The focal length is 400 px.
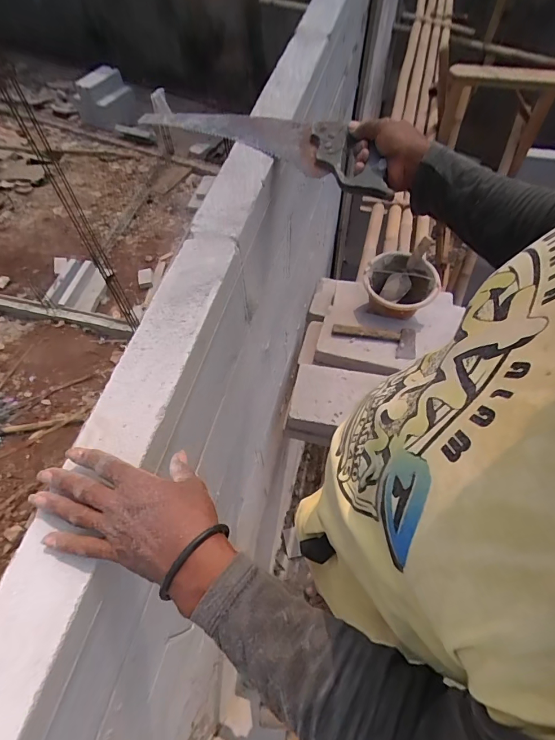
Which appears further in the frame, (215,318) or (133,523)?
(215,318)

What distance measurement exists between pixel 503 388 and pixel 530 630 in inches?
3.84

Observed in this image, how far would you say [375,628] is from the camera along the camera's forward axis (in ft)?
1.282

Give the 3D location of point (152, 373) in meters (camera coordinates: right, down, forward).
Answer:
(-0.138, 0.004, 0.440)

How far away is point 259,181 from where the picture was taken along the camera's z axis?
60.8 centimetres

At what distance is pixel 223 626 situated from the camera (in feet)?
0.922

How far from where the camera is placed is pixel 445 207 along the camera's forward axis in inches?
20.55

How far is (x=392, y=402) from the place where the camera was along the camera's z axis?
31.7 centimetres

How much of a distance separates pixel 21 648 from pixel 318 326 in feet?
4.482

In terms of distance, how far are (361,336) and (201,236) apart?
0.954m

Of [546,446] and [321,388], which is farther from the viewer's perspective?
[321,388]

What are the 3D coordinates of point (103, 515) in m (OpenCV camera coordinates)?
(-0.145, 0.122, 0.333)

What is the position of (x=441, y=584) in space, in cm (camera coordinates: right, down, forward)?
(6.7, 8.7, 16.2)

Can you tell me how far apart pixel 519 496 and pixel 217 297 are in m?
0.414

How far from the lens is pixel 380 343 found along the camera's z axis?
4.575 feet

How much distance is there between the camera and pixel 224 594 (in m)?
0.284

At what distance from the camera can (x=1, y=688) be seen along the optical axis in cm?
30.3

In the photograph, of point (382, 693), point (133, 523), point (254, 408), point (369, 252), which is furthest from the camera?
point (369, 252)

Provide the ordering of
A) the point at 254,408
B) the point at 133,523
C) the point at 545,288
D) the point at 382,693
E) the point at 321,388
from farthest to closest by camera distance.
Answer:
the point at 321,388
the point at 254,408
the point at 133,523
the point at 382,693
the point at 545,288

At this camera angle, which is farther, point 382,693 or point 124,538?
point 124,538

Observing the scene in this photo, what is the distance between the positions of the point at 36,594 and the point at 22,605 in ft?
0.038

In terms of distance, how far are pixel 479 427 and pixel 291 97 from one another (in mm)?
766

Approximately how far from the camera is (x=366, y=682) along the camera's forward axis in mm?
267
